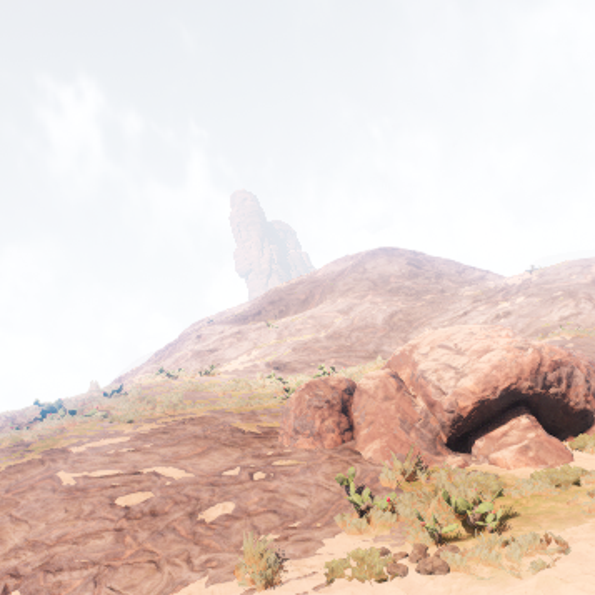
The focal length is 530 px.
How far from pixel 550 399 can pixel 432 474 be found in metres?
2.29

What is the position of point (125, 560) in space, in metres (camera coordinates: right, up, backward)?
(-1.76, -2.75, -5.33)

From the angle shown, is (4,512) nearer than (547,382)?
Yes

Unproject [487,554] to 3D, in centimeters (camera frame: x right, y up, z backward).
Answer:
(157, -212, -401)

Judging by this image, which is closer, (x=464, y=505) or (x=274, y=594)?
(x=274, y=594)

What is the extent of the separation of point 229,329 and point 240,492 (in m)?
32.2

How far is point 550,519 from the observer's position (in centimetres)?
472

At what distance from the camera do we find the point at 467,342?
28.1 ft

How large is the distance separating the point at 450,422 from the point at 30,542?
5.41 meters

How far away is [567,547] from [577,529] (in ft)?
1.20

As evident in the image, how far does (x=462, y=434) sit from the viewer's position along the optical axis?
7495 mm

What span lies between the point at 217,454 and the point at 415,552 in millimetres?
4226

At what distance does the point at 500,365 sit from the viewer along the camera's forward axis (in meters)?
7.49

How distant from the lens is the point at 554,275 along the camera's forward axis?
29.7 meters

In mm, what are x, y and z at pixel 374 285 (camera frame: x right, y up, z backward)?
(5924, 577, -40394)

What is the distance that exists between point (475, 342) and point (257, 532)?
15.5 feet

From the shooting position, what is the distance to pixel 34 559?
5.43m

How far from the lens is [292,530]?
5644 millimetres

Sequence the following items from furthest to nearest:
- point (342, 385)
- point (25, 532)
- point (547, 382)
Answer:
point (342, 385)
point (547, 382)
point (25, 532)

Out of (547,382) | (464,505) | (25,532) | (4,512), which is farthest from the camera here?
(547,382)

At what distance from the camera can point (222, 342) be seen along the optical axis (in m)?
36.1

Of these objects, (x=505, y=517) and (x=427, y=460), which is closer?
(x=505, y=517)

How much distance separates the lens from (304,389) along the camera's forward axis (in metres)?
8.78
